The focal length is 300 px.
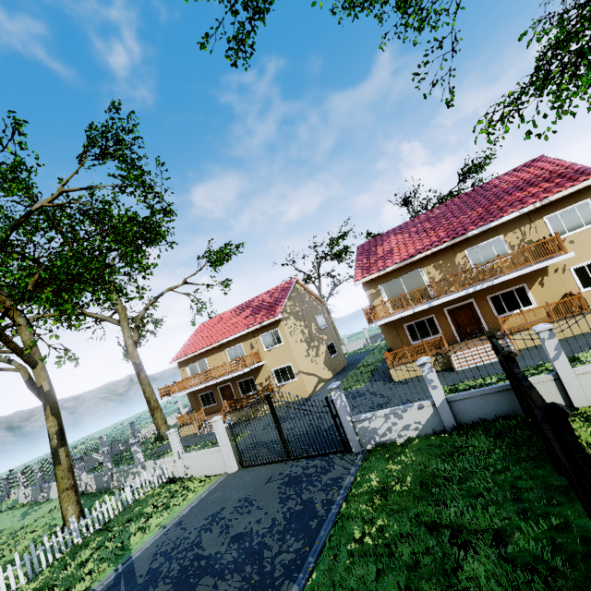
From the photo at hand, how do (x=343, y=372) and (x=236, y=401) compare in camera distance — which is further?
(x=343, y=372)

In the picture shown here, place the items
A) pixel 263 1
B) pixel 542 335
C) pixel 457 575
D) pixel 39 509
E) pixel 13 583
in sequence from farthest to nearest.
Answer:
pixel 39 509 → pixel 263 1 → pixel 13 583 → pixel 542 335 → pixel 457 575

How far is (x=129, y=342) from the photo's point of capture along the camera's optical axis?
2917 centimetres

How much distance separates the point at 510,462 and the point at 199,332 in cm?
2868

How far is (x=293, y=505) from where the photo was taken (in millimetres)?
8930

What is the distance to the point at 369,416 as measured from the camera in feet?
34.9

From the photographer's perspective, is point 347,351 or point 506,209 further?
point 347,351

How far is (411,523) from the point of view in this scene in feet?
20.7

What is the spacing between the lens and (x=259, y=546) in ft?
25.1

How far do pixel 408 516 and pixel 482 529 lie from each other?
5.01 feet

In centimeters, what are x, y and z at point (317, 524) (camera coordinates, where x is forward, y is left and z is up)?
(766, -56, -595)

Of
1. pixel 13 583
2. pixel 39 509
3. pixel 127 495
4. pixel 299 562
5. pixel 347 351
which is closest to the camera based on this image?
pixel 299 562

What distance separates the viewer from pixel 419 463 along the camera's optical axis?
8.27 meters

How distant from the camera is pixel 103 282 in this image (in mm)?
15664

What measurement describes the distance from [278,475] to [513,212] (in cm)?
1761

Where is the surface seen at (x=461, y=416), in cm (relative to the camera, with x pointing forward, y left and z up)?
(933, -523, -383)

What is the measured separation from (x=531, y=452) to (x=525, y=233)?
1394cm

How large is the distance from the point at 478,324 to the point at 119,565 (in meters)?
19.7

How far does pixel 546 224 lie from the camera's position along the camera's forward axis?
15992mm

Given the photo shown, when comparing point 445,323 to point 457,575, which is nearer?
point 457,575

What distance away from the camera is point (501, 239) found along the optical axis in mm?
16906

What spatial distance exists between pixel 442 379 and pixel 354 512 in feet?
32.7

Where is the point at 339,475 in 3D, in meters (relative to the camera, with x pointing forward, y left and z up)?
(9.68, -1.44, -5.88)
